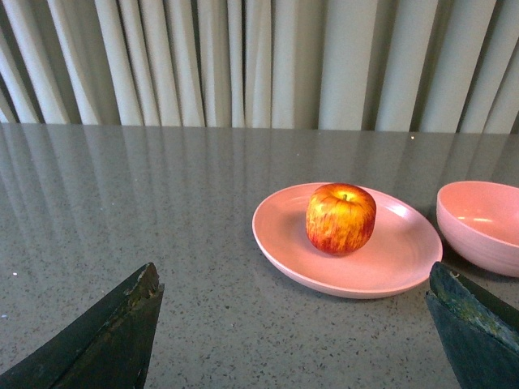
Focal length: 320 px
sideways alignment to the apple ... right by 67 mm
gripper lateral delta to the bowl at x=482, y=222 ... right by 258 mm
gripper advance to level with the bowl ... 240 mm
TCP to the plate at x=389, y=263 along tool axis ... 172 mm
the plate L/R of the fingertips ... right
the apple forward distance from tips along the approach axis ... 174 mm
